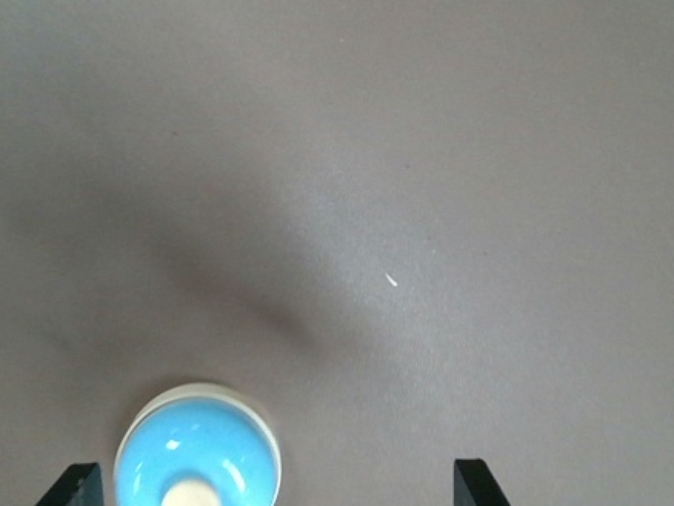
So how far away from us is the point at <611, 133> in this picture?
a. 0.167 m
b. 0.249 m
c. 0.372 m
b.
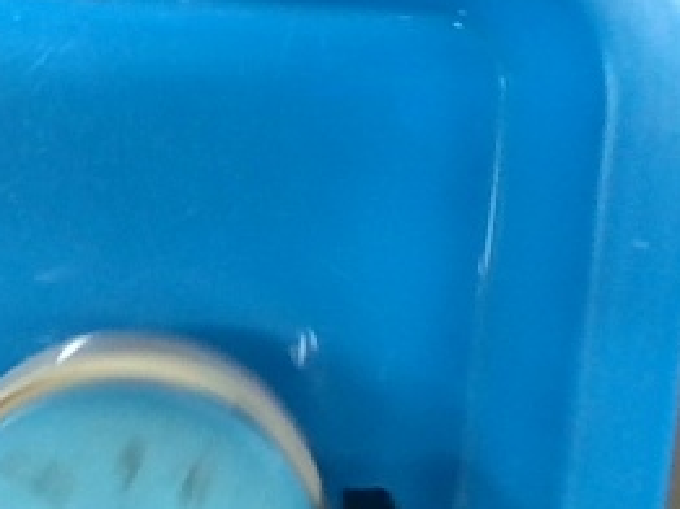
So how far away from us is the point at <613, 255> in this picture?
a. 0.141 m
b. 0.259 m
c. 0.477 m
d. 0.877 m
a.
